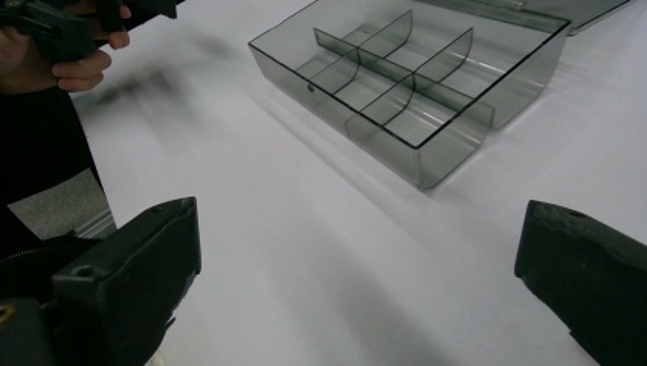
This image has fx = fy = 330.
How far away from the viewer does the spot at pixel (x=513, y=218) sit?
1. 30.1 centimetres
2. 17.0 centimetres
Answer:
2.
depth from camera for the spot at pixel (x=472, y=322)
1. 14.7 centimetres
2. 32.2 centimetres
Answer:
1.
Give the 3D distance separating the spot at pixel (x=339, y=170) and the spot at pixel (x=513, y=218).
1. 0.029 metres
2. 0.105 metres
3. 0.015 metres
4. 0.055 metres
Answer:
2.
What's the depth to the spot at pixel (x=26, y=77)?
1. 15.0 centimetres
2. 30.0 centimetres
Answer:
2.
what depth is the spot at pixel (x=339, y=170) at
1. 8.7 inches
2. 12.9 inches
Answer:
1.
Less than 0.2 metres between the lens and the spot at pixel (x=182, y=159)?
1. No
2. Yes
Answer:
1.
